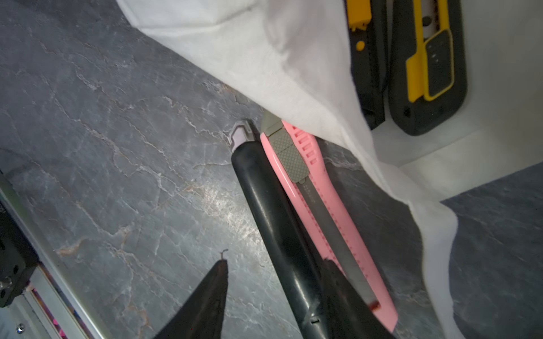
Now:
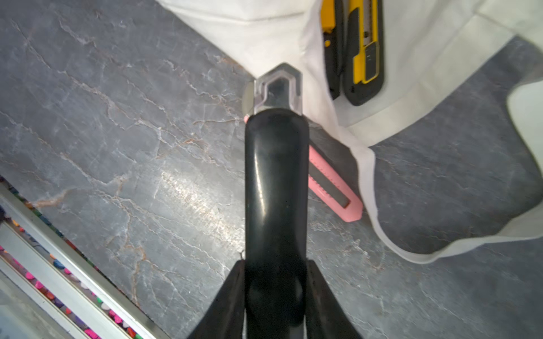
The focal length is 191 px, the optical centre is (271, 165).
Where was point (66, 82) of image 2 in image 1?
[80, 130]
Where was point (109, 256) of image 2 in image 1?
[115, 316]
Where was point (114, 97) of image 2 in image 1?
[118, 142]
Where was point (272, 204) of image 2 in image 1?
moved
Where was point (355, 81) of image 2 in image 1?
[412, 98]
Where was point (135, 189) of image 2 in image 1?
[137, 243]
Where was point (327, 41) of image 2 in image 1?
[360, 43]
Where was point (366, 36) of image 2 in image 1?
[427, 23]
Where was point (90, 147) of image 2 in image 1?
[99, 196]
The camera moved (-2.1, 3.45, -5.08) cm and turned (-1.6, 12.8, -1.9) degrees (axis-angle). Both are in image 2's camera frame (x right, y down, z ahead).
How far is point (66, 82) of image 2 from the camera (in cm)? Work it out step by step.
Match in image 1: (80, 130)
Lens distortion: small
Corrected for the turn = (80, 130) rotated by (1.6, -12.8, 1.9) degrees = (-32, 103)
Shift in x = -32 - 66 = -98 px
Pixels from centre = -32 - 271 = -303 px
Depth = (focal length × move right - pixels from centre × move ahead) / shift = (191 × (-2.1) - (-303) × (-5.08)) / (-98) = (-401.1 - 1539.24) / (-98) = -1940.34 / (-98) = 19.8 cm
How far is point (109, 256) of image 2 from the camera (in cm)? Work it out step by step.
Match in image 1: (115, 316)
Lens distortion: small, but non-square pixels can throw off triangulation
Depth by eye ≈ 19.7 cm
